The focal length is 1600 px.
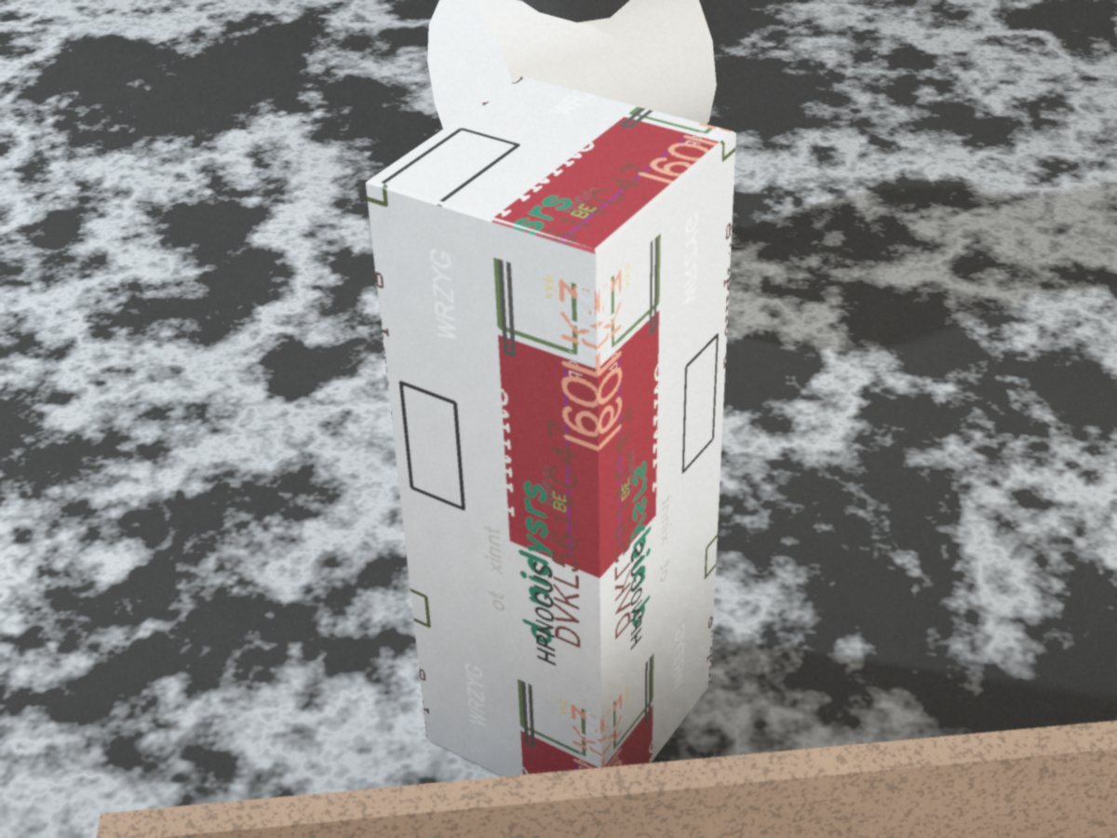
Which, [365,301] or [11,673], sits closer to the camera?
[11,673]

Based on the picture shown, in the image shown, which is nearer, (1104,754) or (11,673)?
(1104,754)

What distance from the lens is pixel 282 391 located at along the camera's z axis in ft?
2.240

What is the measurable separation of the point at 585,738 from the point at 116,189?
474 millimetres

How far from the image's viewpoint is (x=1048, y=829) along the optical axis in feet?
1.237

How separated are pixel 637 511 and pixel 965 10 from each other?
0.647 m

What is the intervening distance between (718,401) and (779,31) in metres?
0.554

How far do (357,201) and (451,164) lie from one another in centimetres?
41.5

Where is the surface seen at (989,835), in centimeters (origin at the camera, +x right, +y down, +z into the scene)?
(10.1, 9.8, 37.6)

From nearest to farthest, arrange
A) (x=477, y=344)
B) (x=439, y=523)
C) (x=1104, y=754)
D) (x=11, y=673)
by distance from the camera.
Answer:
(x=1104, y=754) → (x=477, y=344) → (x=439, y=523) → (x=11, y=673)

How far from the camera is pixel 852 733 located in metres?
0.524

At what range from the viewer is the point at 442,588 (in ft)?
1.560

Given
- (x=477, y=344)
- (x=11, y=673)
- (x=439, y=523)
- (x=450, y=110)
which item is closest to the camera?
(x=477, y=344)

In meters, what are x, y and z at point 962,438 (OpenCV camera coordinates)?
(0.163, 0.008, 0.646)

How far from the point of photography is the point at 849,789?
0.361 metres

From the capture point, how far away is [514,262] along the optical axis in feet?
1.269

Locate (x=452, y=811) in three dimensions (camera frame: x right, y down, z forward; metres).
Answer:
(-0.023, 0.086, 0.353)

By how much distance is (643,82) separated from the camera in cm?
65.9

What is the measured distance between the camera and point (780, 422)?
0.657m

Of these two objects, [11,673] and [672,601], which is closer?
[672,601]

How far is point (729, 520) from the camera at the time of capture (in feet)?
1.999

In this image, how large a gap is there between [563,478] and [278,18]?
0.659 metres

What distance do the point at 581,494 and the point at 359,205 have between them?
0.423m
